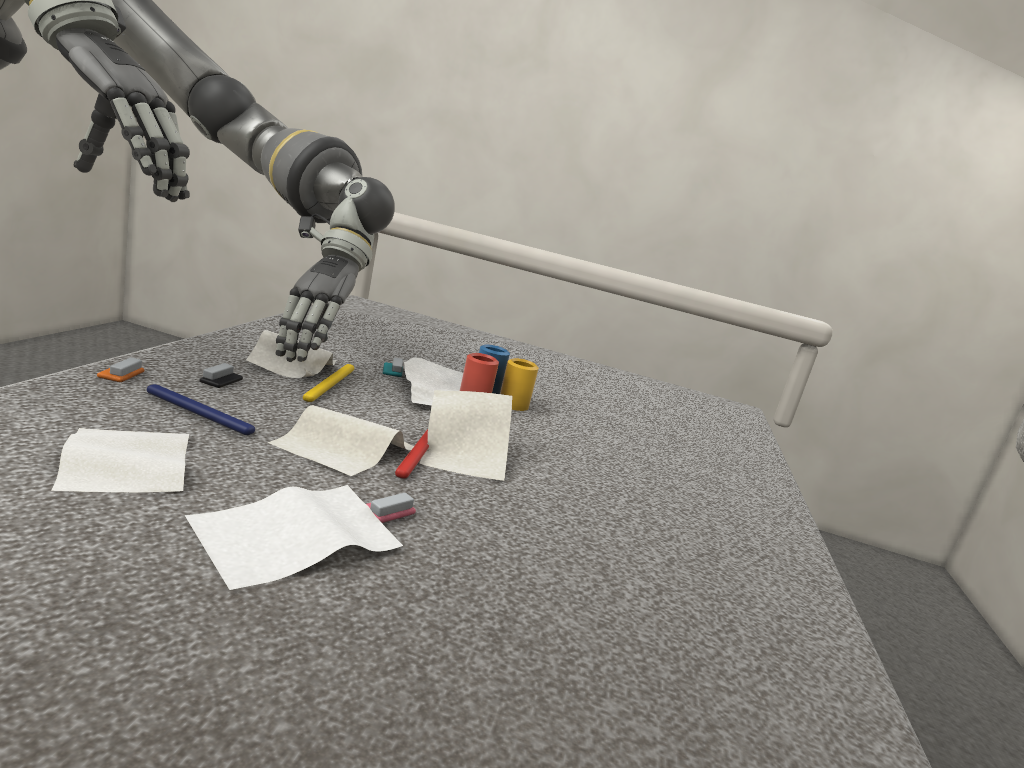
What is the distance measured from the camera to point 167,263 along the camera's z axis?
9.948 feet

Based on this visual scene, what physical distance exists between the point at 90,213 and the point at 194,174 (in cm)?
44.8

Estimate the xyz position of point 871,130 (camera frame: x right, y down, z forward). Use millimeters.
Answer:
(1233, -870, 2299)

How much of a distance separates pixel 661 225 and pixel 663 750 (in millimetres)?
2324

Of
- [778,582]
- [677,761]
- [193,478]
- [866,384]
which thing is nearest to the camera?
[677,761]

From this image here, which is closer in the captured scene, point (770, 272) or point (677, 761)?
point (677, 761)

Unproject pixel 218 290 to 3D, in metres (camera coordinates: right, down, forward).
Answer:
(-1.317, -0.420, 3.008)

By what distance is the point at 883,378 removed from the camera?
2484 millimetres

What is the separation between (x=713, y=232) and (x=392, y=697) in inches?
93.40

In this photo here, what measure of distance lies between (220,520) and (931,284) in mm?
2564

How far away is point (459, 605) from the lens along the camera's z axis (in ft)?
1.604

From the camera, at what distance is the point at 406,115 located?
263.5 centimetres

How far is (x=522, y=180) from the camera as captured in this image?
2598 millimetres

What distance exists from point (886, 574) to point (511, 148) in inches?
82.69

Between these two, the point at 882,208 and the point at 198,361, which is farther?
the point at 882,208

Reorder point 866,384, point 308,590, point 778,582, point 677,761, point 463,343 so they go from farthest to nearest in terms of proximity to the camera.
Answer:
point 866,384, point 463,343, point 778,582, point 308,590, point 677,761

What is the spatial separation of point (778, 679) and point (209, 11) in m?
3.144

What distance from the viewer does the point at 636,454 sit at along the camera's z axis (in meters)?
0.867

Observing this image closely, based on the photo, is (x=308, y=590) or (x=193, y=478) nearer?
(x=308, y=590)

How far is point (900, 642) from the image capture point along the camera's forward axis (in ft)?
6.590

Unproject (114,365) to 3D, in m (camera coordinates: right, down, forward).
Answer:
(-0.426, -0.020, 0.718)

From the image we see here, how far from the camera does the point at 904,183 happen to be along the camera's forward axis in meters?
2.316

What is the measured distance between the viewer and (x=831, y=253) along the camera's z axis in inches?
95.28
